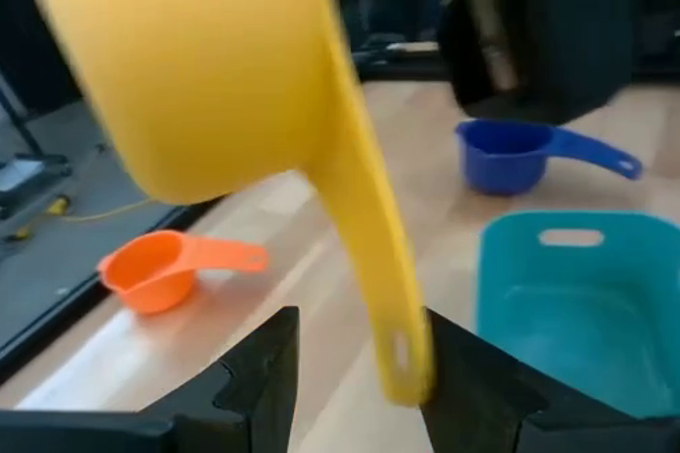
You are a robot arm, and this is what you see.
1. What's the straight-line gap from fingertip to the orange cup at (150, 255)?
About 32.1cm
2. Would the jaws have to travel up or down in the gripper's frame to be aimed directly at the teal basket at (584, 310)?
Down
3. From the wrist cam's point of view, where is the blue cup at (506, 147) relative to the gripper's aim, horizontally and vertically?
Right: 16.5cm; up: 0.6cm
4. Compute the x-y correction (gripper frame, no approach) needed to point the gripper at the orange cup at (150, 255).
Left: 15.5cm; down: 8.5cm
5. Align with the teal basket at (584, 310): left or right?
Right
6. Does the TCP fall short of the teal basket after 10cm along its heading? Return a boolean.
True
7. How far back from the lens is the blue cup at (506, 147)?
About 39.3cm
